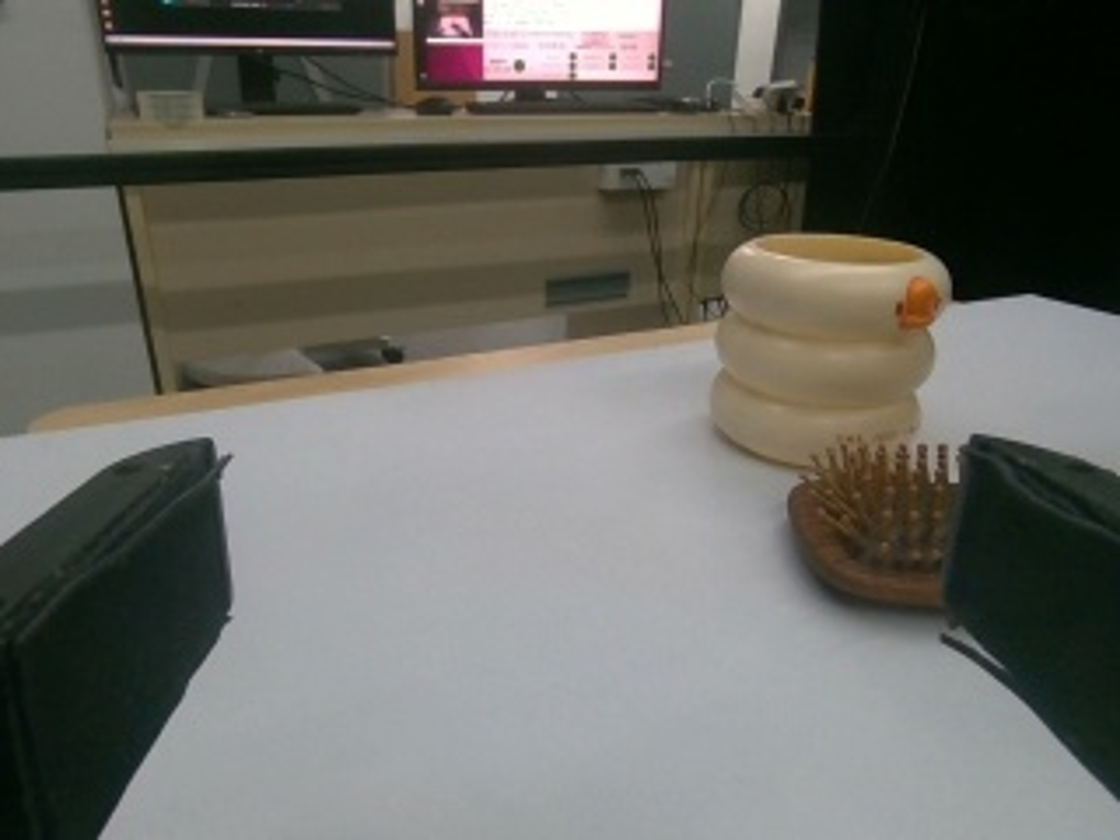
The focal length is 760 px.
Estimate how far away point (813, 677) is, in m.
0.239
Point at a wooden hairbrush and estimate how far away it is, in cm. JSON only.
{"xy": [873, 498], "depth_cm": 29.4}
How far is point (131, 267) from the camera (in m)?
1.315
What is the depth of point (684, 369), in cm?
50.6
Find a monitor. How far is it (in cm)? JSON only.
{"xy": [530, 47], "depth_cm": 177.8}
